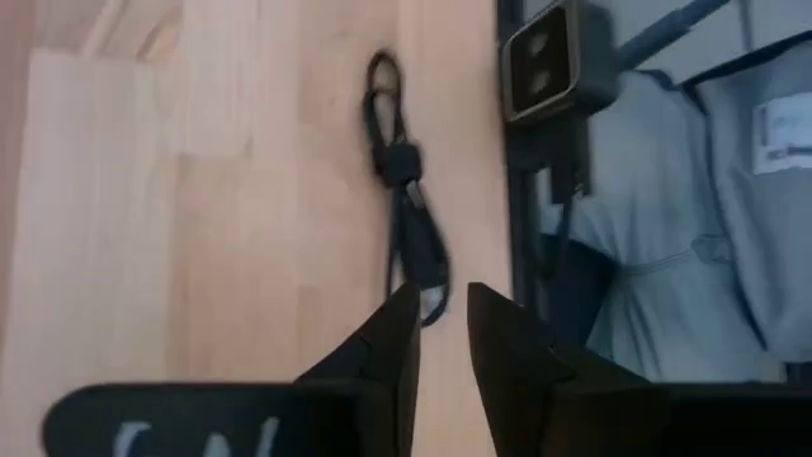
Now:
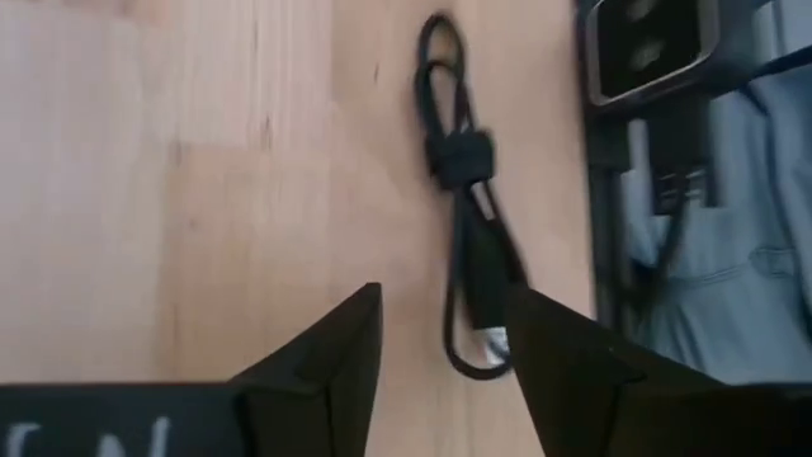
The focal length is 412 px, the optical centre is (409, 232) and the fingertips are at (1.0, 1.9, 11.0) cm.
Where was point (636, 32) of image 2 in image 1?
[533, 64]
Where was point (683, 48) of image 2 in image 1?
[562, 80]
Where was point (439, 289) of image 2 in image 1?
[382, 262]
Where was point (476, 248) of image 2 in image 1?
[409, 233]
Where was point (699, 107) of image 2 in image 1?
[577, 122]
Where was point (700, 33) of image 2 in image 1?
[570, 69]
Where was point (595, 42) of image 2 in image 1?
[508, 71]
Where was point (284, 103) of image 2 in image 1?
[262, 124]
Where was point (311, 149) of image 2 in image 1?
[283, 160]
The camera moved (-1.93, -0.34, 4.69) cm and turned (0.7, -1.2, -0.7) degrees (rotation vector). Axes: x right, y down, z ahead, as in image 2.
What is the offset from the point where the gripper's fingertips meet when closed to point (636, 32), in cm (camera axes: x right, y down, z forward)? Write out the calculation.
Same point in image 1: (533, 64)
Lens distortion: small
Without the rotation = (533, 64) rotated by (-0.7, 1.2, 0.7) degrees = (544, 70)
Shift in x = 544 - 636 = -92 px
Pixels from centre = 544 - 409 = 135 px
Depth = (focal length × move right - pixels from centre × move ahead) / shift = (412 × (-1.93) - 135 × 4.69) / (-92) = (-795.16 - 633.15) / (-92) = -1428.31 / (-92) = 15.5 cm
Right of the camera = (x - centre x) × depth / focal length = (636 - 409) × 15.5 / 412 = 8.5 cm
Down from the camera = (y - centre y) × depth / focal length = (32 - 232) × 15.5 / 412 = -7.5 cm
Offset = (right, down, depth) - fingertips = (8.5, -7.5, 15.5) - (1.0, 1.9, 11.0) = (7.5, -9.4, 4.5) cm
Would the fingertips close on that exact spot? no
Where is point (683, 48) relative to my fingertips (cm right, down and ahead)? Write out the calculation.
Same point in image 1: (562, 80)
Lens distortion: small
Without the rotation = (562, 80) rotated by (-0.7, 1.2, 0.7) degrees = (573, 86)
Shift in x = 573 - 683 = -110 px
Pixels from centre = 573 - 409 = 164 px
Depth = (focal length × move right - pixels from centre × move ahead) / shift = (412 × (-1.93) - 164 × 4.69) / (-110) = (-795.16 - 769.16) / (-110) = -1564.32 / (-110) = 14.2 cm
Right of the camera ≈ 9.6 cm
Down from the camera ≈ -6.4 cm
Offset = (right, down, depth) - fingertips = (9.6, -6.4, 14.2) - (1.0, 1.9, 11.0) = (8.6, -8.3, 3.2) cm
Would the fingertips close on that exact spot? no
